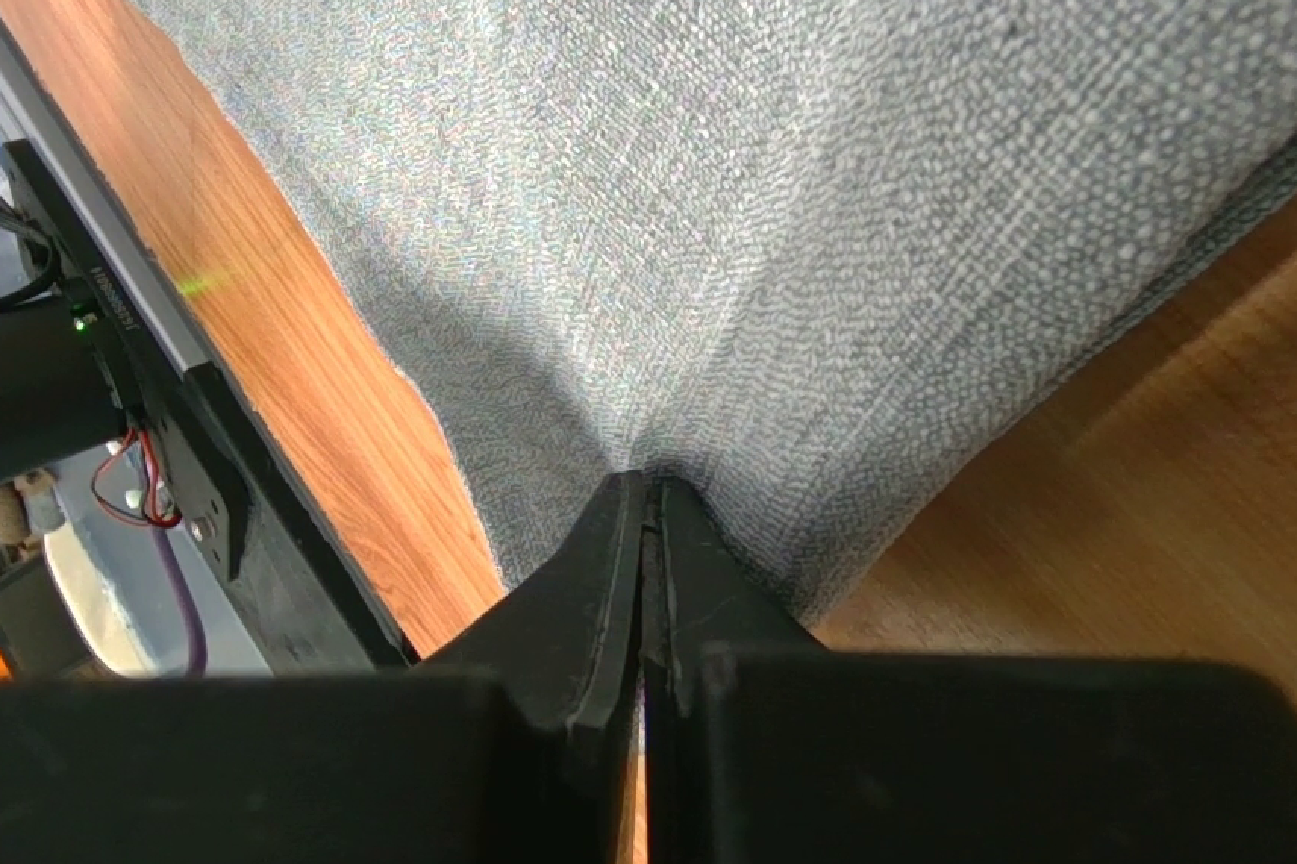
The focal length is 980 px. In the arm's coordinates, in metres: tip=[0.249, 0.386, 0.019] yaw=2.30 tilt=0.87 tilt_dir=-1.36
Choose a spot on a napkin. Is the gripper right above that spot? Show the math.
Napkin: pixel (825, 135)
Where the gripper would land: (655, 487)
Gap right in the picture ≈ 0.028 m
Gap up in the picture ≈ 0.060 m
Picture right, in the arm's axes = (cos(yaw), sin(yaw)) = (cos(2.30), sin(2.30)) = (-0.666, 0.746)
Picture up, in the arm's axes = (-sin(yaw), cos(yaw)) = (-0.746, -0.666)
Move = gap right × picture right + gap up × picture up = 0.028 × (-0.666, 0.746) + 0.060 × (-0.746, -0.666) = (-0.063, -0.019) m
Target = tip + move = (0.249, 0.386) + (-0.063, -0.019) = (0.186, 0.367) m
Length of the move = √((-0.063)² + (-0.019)²) = 0.066 m
Lined up (within 0.02 m)? 0.066 ≥ 0.02, so no
